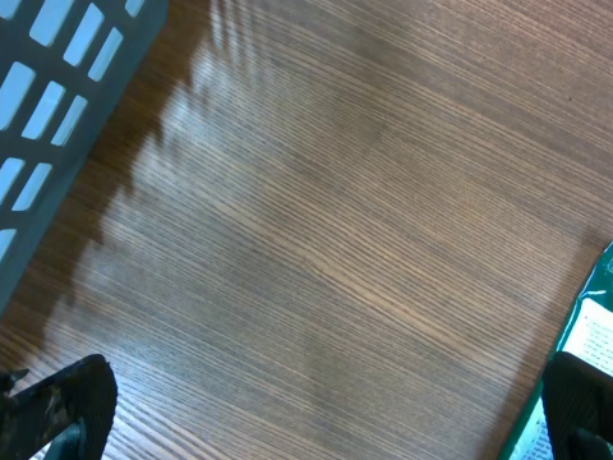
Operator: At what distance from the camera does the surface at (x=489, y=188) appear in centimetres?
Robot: approximately 25.1 cm
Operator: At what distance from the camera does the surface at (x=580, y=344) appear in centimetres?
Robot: approximately 24.3 cm
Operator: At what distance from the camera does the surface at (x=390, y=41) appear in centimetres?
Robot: approximately 25.5 cm
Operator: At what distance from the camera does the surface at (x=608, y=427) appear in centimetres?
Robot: approximately 7.0 cm
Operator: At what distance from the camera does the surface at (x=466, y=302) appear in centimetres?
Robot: approximately 25.1 cm
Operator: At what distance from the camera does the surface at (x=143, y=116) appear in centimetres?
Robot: approximately 26.2 cm
